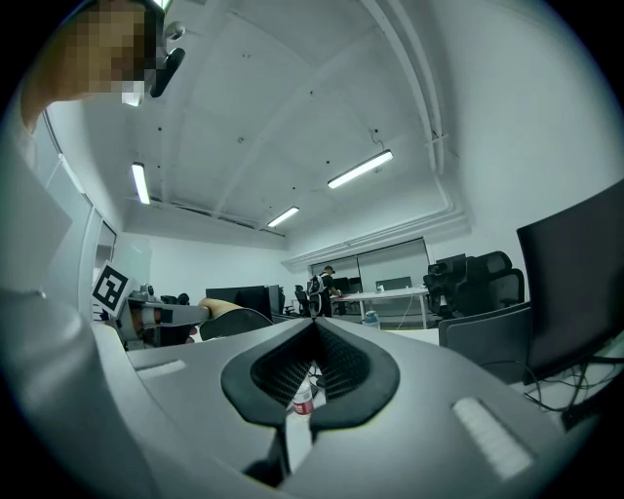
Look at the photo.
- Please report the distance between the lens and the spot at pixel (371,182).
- 327.4 cm.
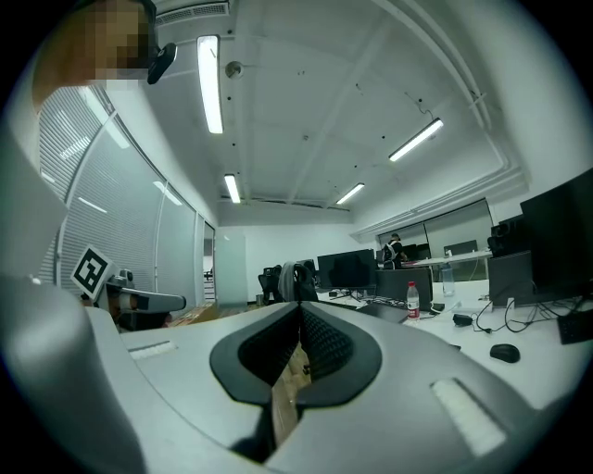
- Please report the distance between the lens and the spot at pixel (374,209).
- 457.2 cm.
